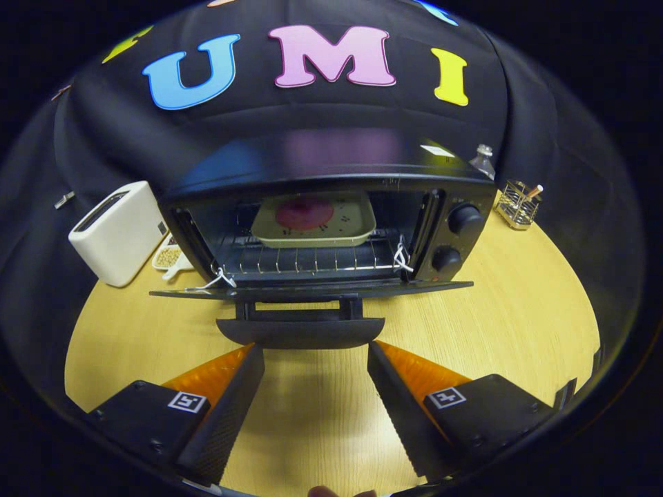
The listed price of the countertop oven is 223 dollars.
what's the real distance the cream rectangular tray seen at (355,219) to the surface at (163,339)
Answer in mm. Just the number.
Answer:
347
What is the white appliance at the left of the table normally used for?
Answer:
It is normally used for toasting slices of bread.
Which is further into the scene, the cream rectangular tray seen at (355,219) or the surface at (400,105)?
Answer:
surface at (400,105)
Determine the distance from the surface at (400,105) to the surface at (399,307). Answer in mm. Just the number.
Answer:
679
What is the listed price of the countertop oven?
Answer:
The countertop oven is listed at 223 dollars.
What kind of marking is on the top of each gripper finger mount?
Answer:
A black and white square marker
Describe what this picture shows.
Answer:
A two-fingered gripper faces an open black toaster oven with a tray inside, on a light wooden table in front of a dark curtain with colourful letters.
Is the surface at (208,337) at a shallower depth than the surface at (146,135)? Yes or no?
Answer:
Yes.
